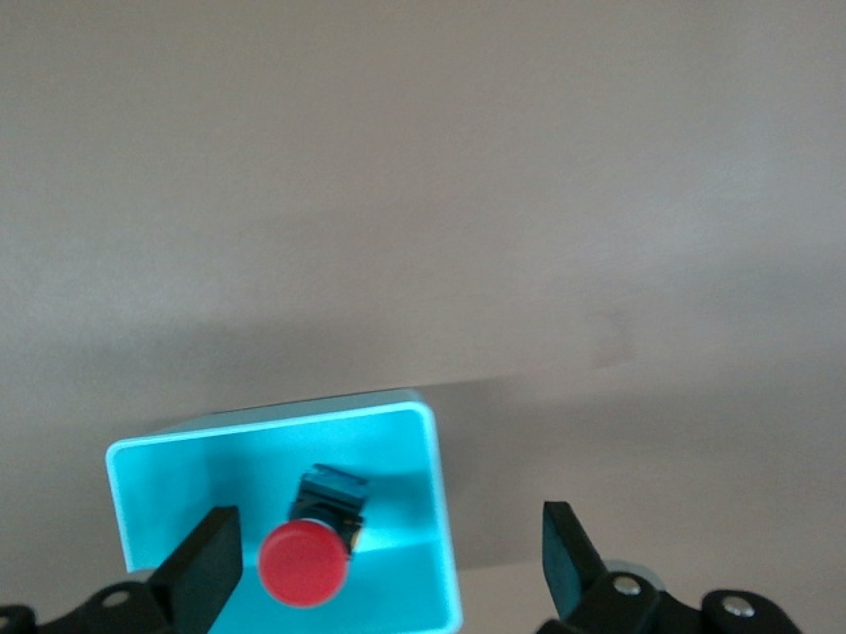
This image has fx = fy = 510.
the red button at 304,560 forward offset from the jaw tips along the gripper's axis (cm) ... 4.4
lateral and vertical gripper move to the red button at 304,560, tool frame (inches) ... left 1.6, down 1.6
